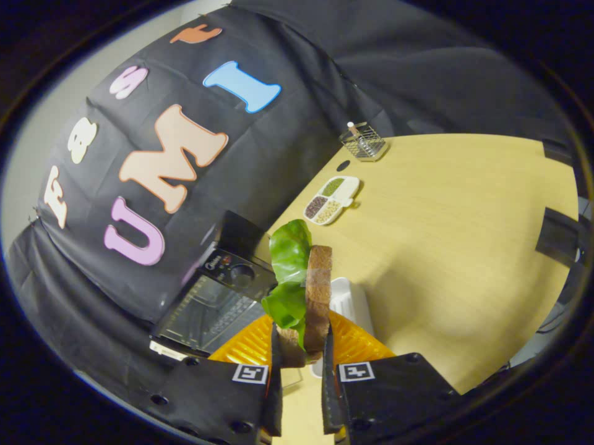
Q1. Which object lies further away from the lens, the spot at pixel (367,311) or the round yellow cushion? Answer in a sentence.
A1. I can't answer that: there isn't a round yellow cushion in the photo.

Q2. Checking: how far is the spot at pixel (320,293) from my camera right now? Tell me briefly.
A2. 10.7 centimetres or so.

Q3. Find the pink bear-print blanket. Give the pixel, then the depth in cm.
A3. I can't see the pink bear-print blanket here.

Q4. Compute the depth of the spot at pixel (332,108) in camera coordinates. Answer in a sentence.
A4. The depth is 66.6 centimetres.

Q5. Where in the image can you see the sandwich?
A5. (317,290)

